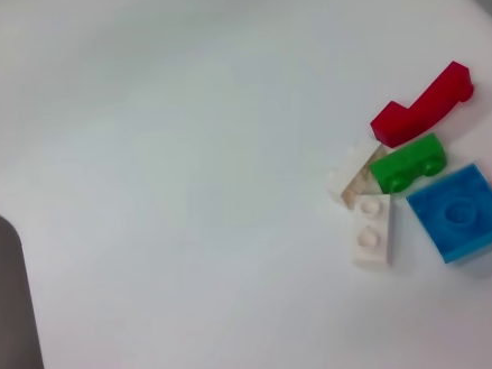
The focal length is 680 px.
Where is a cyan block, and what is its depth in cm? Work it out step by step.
Pixel: (458, 210)
Edges: (444, 178), (480, 248)
Apparent span = sqrt((480 - 444)^2 + (248 - 178)^2) = 79 px
True span: about 3.3 cm
Distance = focal length * true span / apparent span = 680 * 3.3 / 79 = 28.4 cm
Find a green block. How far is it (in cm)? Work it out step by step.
Pixel: (421, 157)
Edges: (378, 181), (443, 148)
Apparent span = sqrt((443 - 378)^2 + (181 - 148)^2) = 73 px
True span: about 3.1 cm
Distance = focal length * true span / apparent span = 680 * 3.1 / 73 = 28.9 cm
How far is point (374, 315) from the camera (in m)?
0.292
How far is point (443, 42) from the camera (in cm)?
34.8
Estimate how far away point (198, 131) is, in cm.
38.8
